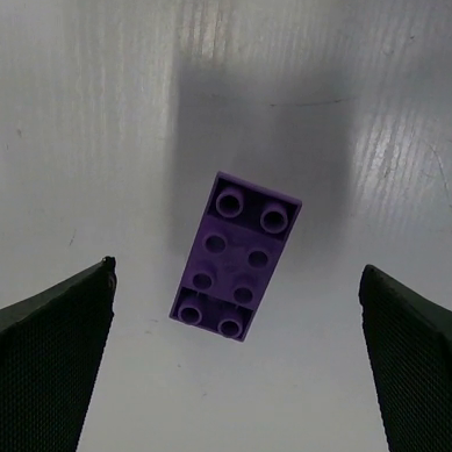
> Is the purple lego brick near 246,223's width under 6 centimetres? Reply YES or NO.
YES
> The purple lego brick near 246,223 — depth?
15.9 centimetres
